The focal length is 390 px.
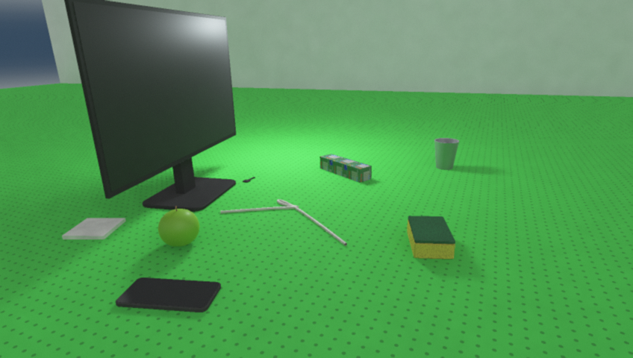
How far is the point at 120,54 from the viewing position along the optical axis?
758mm

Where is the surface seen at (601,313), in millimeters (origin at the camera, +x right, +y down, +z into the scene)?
(403, 191, 556)

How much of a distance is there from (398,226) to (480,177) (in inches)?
16.95

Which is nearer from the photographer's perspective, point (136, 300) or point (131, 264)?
point (136, 300)

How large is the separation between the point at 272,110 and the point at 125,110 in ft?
5.462

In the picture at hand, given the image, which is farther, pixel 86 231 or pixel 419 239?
pixel 86 231

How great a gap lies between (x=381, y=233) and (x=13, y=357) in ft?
2.008

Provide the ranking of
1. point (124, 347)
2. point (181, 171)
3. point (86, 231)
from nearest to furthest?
point (124, 347) → point (86, 231) → point (181, 171)

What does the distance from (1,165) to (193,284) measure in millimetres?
1171

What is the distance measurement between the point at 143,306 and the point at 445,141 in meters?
0.972

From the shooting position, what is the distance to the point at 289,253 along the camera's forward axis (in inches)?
28.92

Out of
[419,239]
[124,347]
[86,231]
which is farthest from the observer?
[86,231]

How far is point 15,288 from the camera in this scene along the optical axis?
2.122 feet

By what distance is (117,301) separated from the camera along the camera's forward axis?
23.34 inches

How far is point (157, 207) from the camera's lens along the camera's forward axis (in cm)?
95.2

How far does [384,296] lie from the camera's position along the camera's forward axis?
604mm

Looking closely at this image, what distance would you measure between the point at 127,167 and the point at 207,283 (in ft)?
1.069

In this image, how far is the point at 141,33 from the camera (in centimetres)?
81.2

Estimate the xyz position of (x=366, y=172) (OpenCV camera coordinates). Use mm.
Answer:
(143, -18, 1114)

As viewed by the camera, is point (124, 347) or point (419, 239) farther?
point (419, 239)

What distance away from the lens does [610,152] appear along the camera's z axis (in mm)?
1346

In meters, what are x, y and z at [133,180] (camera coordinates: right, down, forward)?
(-0.380, 0.002, 0.813)

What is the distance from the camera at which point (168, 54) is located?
0.904 m
